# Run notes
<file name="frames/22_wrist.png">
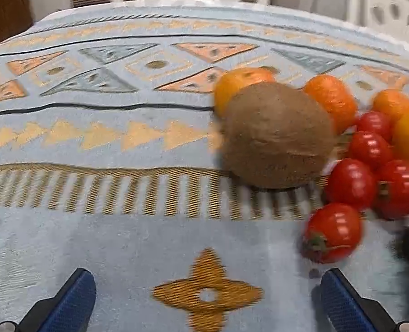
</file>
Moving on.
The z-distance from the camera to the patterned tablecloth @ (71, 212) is 5 inches.
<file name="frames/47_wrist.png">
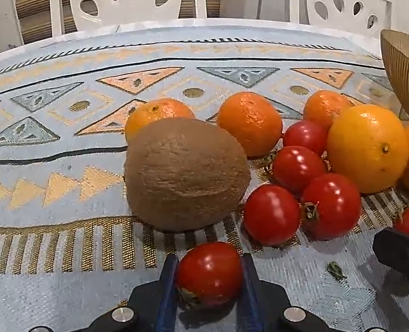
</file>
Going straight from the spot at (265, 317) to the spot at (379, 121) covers 5 inches.
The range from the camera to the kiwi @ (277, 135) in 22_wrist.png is 5 inches.
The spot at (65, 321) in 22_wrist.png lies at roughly 3 inches from the camera.
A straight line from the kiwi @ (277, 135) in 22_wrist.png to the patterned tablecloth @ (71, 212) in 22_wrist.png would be 4 inches long.
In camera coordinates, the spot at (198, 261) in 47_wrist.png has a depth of 4 inches.
